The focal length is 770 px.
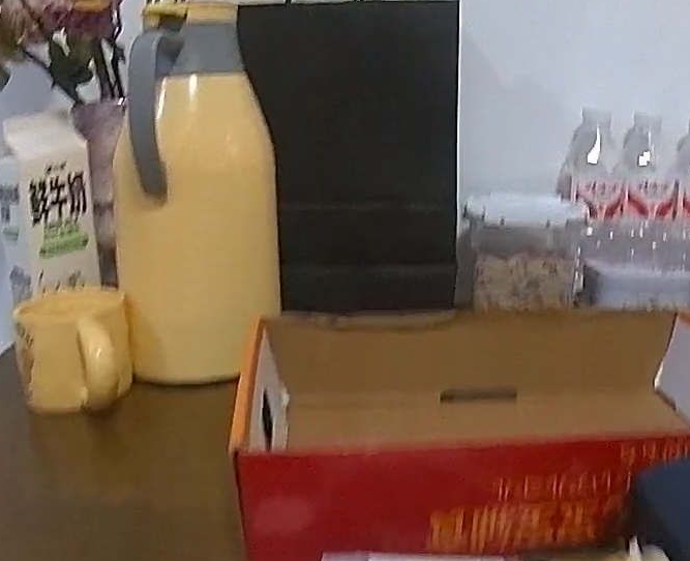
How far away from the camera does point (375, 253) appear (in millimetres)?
752

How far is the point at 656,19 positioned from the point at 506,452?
0.664 m

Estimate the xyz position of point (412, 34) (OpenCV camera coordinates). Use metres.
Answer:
(0.058, -0.235, 0.707)

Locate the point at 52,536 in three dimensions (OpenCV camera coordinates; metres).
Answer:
(-0.169, 0.136, 0.398)

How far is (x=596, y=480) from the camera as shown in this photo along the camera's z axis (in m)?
0.344

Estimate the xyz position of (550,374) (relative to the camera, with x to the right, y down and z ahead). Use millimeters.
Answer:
(157, 69, 572)

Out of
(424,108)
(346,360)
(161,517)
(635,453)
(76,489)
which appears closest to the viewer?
(635,453)

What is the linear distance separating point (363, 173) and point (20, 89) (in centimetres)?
42.1

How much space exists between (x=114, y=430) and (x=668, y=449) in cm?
38.0

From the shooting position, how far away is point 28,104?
32.68 inches

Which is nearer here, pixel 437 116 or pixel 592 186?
pixel 437 116

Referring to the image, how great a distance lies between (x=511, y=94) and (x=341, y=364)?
1.378ft

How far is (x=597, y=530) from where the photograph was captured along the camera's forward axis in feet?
1.156

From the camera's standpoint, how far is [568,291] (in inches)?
28.85

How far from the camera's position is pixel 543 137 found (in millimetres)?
836

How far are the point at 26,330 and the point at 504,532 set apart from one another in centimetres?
40.2

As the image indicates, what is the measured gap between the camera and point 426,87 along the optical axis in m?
0.717

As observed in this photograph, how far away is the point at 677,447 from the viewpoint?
0.341 m

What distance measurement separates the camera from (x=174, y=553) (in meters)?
0.378

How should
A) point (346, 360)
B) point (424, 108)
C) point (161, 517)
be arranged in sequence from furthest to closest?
point (424, 108) → point (346, 360) → point (161, 517)

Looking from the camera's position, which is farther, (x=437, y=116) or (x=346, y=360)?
(x=437, y=116)

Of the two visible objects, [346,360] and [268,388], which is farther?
[346,360]

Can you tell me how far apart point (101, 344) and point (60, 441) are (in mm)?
76
